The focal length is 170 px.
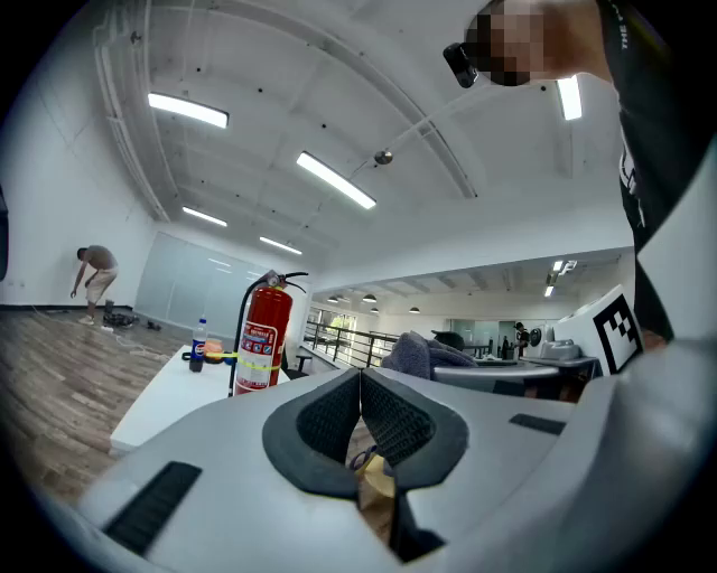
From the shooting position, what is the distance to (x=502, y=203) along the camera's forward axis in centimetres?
201.1

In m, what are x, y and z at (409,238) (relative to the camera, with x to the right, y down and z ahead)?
(1.023, -0.978, 3.326)

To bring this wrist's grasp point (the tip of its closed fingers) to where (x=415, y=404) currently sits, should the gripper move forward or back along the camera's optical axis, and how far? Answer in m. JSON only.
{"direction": "back", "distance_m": 0.047}

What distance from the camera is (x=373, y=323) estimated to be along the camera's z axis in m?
5.40

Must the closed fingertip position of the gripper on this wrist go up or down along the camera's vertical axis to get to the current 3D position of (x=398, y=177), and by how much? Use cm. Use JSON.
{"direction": "up", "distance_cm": 198.5}

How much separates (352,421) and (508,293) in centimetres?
550.7

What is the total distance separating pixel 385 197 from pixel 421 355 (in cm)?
363.9

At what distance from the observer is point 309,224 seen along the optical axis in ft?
15.33

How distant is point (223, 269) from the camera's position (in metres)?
4.30

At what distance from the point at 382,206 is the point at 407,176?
962 mm

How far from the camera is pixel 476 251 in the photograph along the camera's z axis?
90.87 inches

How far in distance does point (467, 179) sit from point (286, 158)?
10.357 feet

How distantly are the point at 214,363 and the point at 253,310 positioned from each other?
60.3cm

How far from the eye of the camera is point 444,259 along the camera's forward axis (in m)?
2.71

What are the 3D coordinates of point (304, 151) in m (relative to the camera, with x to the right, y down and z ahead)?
(-0.650, -1.591, 1.631)

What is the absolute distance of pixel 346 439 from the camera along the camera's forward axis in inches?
3.30

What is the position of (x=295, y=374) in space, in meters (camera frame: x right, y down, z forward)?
(-0.755, 1.037, 1.795)

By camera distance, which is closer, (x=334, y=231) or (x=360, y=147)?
(x=360, y=147)

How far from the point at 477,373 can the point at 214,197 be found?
5738 millimetres

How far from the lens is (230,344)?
3844mm

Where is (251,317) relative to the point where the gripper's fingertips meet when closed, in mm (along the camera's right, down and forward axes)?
(-324, 37, 334)

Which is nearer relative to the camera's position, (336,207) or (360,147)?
(360,147)

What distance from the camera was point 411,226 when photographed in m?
3.32

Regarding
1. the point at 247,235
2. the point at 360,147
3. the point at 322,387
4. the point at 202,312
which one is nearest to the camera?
the point at 322,387

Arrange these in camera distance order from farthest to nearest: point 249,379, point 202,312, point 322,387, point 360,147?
point 202,312 → point 360,147 → point 249,379 → point 322,387

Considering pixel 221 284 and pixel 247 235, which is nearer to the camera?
pixel 221 284

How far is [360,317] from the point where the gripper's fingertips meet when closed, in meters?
5.54
